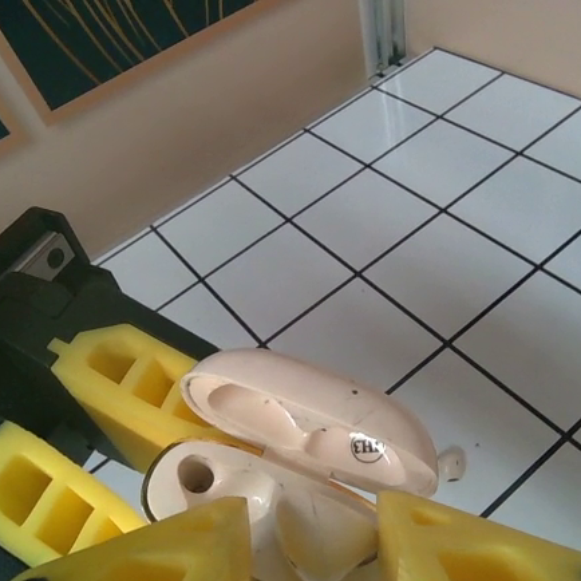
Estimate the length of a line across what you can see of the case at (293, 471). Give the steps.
Physical size ≈ 3.9 cm
Opposite edges: (253, 573), (333, 373)
Size in pixels = √((333 - 253)² + (573 - 373)²) = 215 px
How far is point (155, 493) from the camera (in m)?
0.103
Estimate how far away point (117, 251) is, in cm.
52.8
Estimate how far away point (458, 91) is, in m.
0.567
